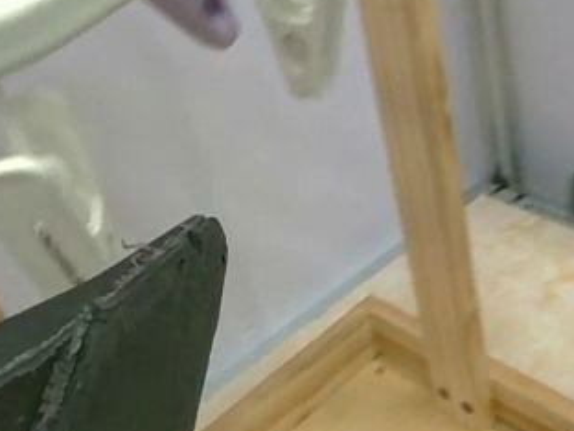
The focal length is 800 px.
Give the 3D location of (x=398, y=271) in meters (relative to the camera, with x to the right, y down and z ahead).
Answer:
(0.110, 0.054, 0.779)

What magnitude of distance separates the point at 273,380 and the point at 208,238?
0.49 metres

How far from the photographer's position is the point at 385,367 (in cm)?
66.2

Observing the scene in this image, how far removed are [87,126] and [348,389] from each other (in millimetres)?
286

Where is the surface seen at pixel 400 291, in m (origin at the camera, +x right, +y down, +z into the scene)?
(0.108, 0.072, 0.754)

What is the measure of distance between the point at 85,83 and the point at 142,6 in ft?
0.23

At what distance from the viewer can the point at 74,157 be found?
0.18 meters

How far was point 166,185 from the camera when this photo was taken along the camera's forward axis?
0.67 metres

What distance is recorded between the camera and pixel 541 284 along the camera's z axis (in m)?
0.70

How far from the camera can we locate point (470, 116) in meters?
0.85

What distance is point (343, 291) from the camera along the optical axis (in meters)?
0.78

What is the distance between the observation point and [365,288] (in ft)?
2.53

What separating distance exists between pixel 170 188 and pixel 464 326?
0.886 feet

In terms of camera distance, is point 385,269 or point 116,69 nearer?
point 116,69

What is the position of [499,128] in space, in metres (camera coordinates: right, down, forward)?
(0.235, -0.096, 0.856)

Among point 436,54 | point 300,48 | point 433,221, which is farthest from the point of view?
point 433,221

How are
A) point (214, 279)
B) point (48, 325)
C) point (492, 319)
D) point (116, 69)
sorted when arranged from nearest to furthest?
point (48, 325), point (214, 279), point (116, 69), point (492, 319)

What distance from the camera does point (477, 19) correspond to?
79.1cm

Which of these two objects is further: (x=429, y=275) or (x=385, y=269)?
(x=385, y=269)

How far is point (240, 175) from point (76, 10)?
55.0 cm

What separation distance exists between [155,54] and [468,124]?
373 mm

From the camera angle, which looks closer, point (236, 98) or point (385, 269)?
point (236, 98)

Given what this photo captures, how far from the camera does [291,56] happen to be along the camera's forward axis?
0.744 ft
